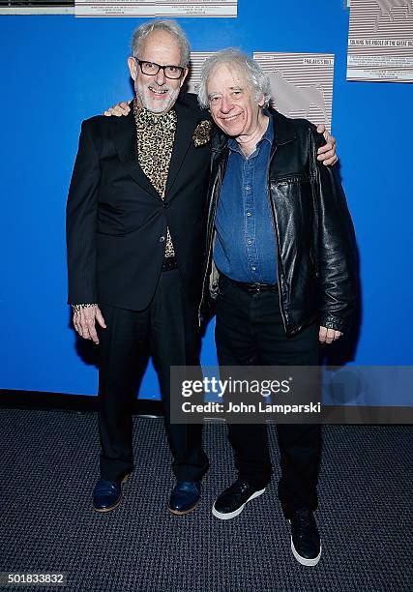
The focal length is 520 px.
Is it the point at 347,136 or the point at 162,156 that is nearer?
the point at 162,156

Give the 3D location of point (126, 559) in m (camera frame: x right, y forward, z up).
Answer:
(-0.31, 2.03, -1.03)

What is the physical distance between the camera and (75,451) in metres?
2.72

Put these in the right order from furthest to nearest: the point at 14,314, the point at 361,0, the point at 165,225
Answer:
the point at 14,314, the point at 361,0, the point at 165,225

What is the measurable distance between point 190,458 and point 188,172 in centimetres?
124

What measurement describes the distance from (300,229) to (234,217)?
239 millimetres

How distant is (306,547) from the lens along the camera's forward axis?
2.03 meters

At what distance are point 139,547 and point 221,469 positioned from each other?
24.5 inches

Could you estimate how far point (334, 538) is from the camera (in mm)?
2141

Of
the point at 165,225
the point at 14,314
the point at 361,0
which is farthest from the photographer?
the point at 14,314

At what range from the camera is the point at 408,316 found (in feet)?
9.55

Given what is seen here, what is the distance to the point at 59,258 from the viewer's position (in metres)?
2.91

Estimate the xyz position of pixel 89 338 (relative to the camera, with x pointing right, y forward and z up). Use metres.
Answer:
(-0.48, 2.12, -0.17)

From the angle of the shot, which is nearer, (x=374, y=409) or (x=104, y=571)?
(x=104, y=571)

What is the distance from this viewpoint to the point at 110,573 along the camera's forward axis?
1.96 m

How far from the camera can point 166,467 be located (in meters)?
2.60

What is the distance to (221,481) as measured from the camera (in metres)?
2.49

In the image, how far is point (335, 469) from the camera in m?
2.58

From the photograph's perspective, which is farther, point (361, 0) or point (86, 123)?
point (361, 0)

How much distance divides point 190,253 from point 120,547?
3.96 ft

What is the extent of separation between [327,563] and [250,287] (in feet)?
3.66

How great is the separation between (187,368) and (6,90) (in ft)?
5.66

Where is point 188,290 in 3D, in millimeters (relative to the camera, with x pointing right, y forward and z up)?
(-74, 2092, 21)
